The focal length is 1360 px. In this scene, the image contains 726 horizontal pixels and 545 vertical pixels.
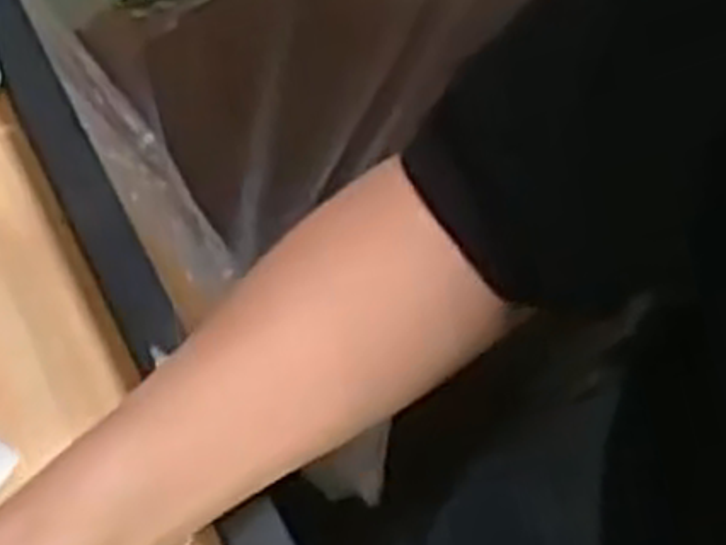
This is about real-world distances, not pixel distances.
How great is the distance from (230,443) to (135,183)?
262 mm

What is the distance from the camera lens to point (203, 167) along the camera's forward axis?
79.6 centimetres

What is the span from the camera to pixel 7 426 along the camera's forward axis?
1.520ft

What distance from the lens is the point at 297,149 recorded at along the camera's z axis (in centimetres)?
83.1

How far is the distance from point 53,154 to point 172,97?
9.30 inches

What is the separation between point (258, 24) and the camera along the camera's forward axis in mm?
727

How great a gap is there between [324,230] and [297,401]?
61 millimetres

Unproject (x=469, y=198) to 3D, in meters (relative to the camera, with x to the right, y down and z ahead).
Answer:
(0.032, -0.022, 0.420)

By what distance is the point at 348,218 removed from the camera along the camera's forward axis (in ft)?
1.403

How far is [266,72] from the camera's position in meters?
0.765

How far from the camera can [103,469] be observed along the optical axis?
0.345m

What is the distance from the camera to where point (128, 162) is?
621 millimetres

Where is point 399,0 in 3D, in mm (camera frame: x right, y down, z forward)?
(20, -152, 771)

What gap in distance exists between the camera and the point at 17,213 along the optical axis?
19.90 inches

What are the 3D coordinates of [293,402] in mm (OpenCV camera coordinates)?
(-20, 37, 389)
